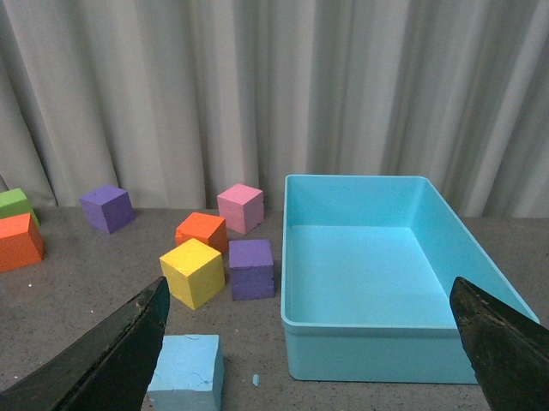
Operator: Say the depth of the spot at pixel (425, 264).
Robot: approx. 0.536 meters
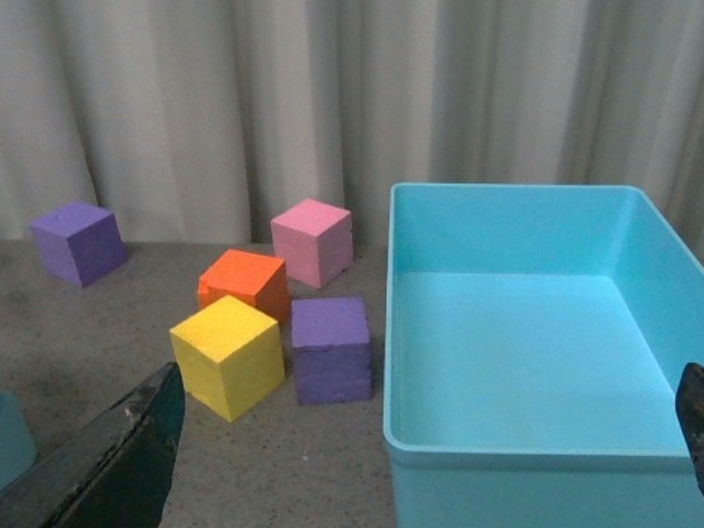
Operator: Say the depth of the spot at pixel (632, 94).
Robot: approx. 0.623 meters
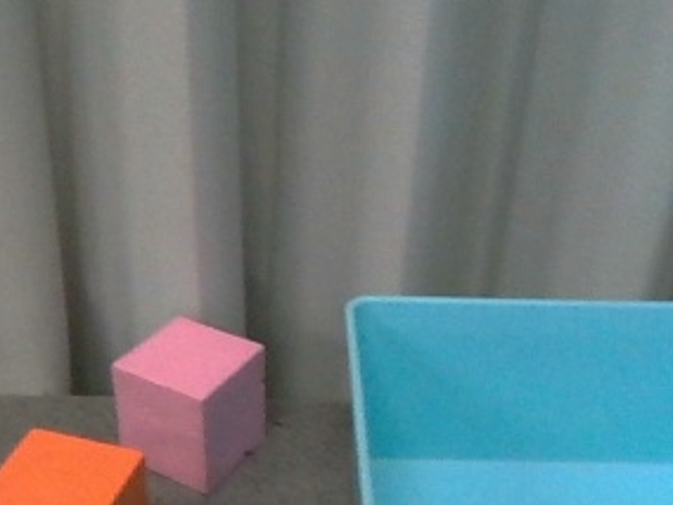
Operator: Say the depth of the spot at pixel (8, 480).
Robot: approx. 0.402 meters
